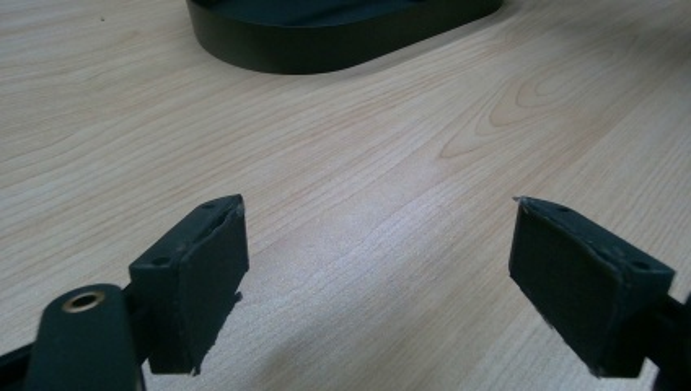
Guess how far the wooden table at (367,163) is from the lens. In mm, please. 180 mm.
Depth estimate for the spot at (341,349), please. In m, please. 0.121 m.
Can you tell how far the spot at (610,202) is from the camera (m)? 0.170 m.
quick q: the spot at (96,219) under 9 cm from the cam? Nope.
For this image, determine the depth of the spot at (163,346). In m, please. 0.067 m.
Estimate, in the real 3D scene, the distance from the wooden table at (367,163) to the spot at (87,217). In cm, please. 12.8 cm.
